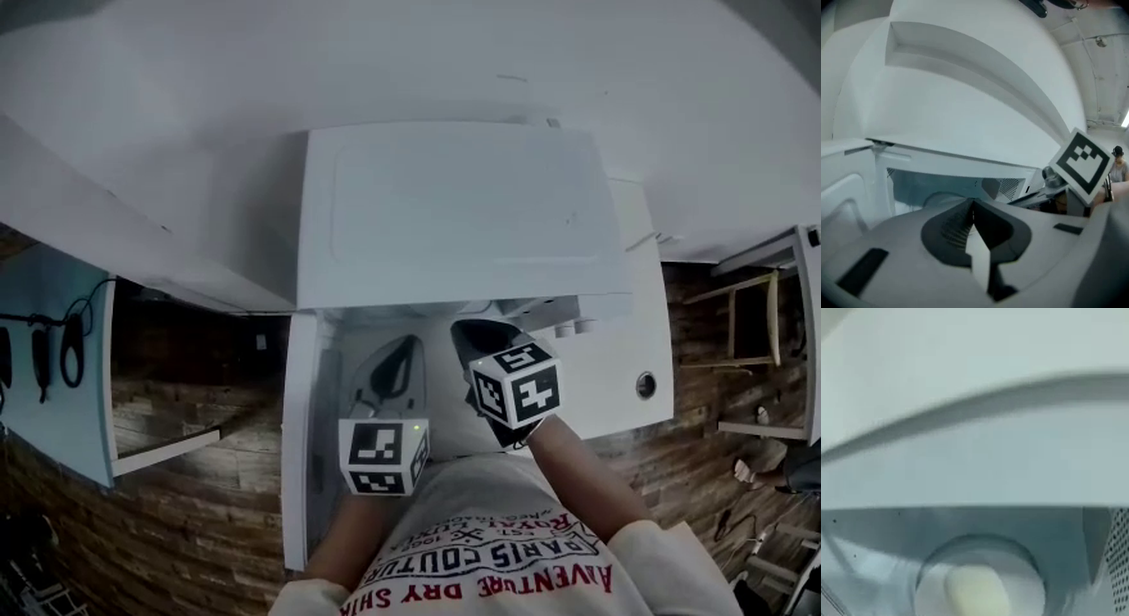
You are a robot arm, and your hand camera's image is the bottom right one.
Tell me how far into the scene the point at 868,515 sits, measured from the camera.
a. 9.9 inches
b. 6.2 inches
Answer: a. 9.9 inches
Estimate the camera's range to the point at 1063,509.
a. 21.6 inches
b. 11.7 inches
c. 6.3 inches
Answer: b. 11.7 inches
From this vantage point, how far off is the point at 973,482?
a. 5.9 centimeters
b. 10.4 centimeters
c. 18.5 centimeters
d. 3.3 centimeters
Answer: a. 5.9 centimeters
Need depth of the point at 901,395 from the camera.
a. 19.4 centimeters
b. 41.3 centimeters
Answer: b. 41.3 centimeters
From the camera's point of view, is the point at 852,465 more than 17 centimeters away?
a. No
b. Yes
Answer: a. No
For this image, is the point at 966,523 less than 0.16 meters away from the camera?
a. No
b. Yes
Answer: a. No
